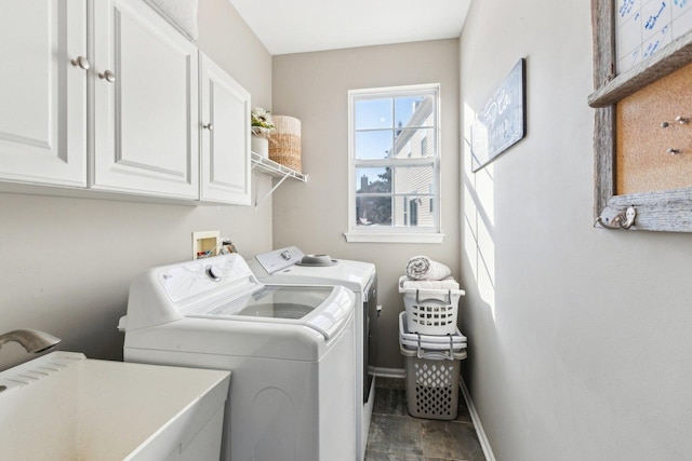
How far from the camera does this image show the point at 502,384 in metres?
1.58

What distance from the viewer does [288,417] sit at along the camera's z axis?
3.03 feet

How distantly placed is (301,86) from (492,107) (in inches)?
69.7

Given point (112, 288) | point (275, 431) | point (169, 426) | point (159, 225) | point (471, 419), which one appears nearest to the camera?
point (169, 426)

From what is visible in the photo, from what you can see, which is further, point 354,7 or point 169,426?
point 354,7

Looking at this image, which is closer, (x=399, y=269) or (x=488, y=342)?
(x=488, y=342)

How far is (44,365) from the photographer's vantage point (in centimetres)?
93

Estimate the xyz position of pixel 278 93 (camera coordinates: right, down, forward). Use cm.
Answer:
(-61, -125, 289)

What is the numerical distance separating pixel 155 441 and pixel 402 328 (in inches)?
74.1

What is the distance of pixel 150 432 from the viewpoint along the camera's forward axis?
0.78 metres

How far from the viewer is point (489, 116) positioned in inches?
68.7

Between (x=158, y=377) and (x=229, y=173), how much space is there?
97 centimetres

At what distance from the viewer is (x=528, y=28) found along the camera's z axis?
1.24 m

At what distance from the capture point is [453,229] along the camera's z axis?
265 cm

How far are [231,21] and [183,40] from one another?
127 centimetres

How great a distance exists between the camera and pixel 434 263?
244 centimetres

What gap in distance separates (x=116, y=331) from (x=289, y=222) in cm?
168

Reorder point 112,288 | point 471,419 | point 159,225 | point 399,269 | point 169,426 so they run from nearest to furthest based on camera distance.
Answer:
point 169,426
point 112,288
point 159,225
point 471,419
point 399,269

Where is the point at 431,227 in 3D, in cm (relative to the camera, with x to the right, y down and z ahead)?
(74, -3, 273)

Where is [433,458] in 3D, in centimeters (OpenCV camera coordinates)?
(50, 130, 182)

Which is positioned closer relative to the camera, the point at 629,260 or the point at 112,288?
the point at 629,260

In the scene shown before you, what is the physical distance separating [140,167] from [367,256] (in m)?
1.97

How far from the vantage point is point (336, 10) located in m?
2.27
